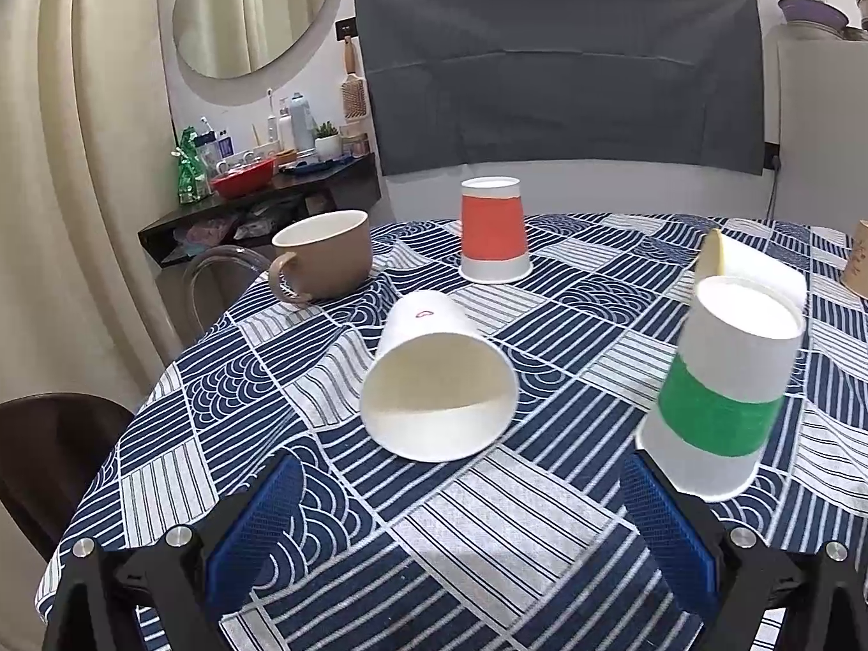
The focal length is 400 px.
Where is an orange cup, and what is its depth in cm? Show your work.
Pixel: (493, 237)
Endpoints: (461, 230), (525, 230)
Span in the image = 525 - 461 = 64 px
Actual span ≈ 5.9 cm
Depth = focal length * actual span / span in the image = 400 * 5.9 / 64 = 36.9 cm
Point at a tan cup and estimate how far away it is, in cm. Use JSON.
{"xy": [327, 260], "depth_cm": 33.4}
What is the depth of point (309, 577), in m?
0.144
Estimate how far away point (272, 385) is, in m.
0.264
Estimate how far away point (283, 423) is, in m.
0.216
